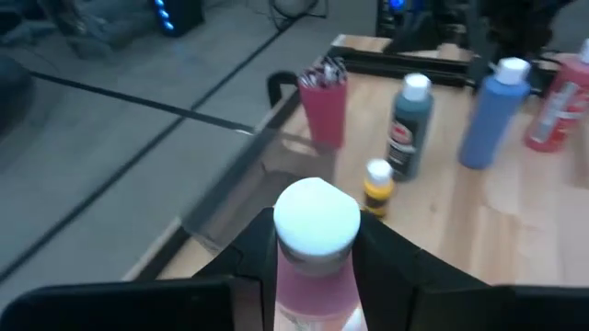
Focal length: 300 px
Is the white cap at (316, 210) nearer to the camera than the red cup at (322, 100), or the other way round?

the white cap

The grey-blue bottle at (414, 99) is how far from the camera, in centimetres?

36.2 cm

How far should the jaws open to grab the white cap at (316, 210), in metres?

0.026 m

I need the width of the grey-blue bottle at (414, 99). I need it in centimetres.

4.5 cm

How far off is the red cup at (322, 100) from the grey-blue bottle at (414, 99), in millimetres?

136 mm

